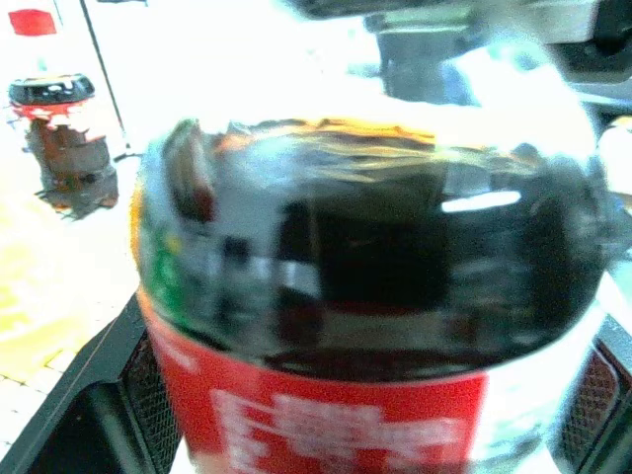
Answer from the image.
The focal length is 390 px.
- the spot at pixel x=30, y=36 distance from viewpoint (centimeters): 28.6
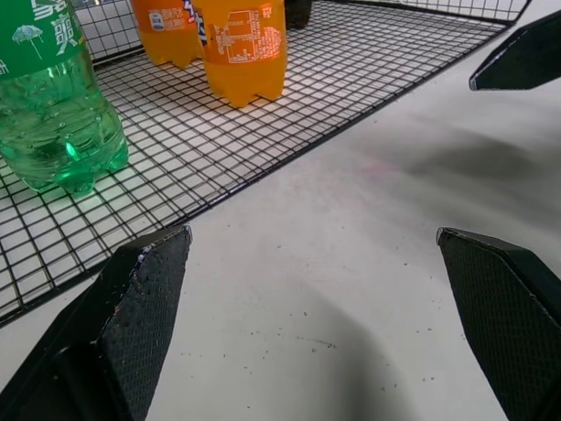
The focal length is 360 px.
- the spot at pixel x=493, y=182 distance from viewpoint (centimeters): 18.4
